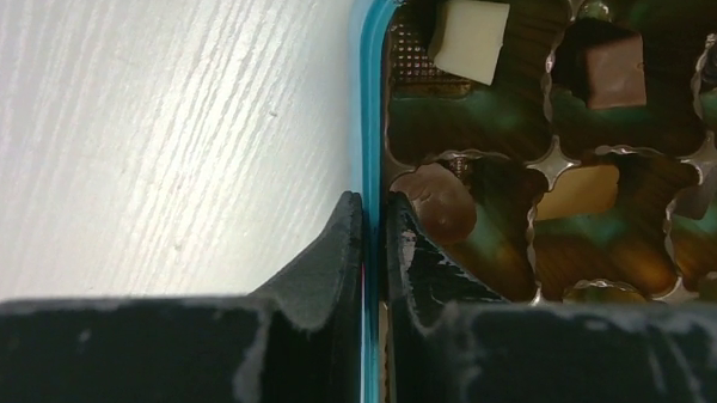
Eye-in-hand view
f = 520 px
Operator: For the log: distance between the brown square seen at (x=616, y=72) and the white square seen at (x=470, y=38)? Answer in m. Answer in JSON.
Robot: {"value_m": 0.042}
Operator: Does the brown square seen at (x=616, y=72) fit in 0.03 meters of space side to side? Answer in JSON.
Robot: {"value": true}
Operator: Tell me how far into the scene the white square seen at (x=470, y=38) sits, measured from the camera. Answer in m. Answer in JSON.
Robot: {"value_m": 0.144}
